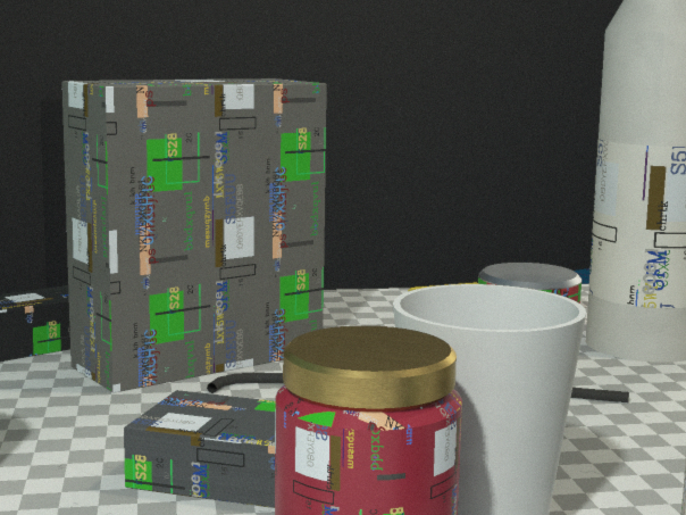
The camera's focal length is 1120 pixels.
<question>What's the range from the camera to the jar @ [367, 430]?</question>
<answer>The jar @ [367, 430] is at a depth of 39.2cm.</answer>
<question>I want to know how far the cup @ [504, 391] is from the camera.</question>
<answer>The estimated depth of the cup @ [504, 391] from the camera is 46.2cm.</answer>
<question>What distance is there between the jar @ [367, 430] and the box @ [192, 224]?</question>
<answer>The distance of the jar @ [367, 430] from the box @ [192, 224] is about 35.8cm.</answer>
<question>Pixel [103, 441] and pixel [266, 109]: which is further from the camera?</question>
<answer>Measured from the camera, the farther of pixel [103, 441] and pixel [266, 109] is pixel [266, 109].</answer>
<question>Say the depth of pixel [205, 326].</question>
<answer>The camera sees pixel [205, 326] at a depth of 74.3cm.</answer>
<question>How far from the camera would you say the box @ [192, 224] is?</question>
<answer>In this image, the depth of the box @ [192, 224] is roughly 72.4cm.</answer>
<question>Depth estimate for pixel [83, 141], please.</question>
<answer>The depth of pixel [83, 141] is 70.7cm.</answer>
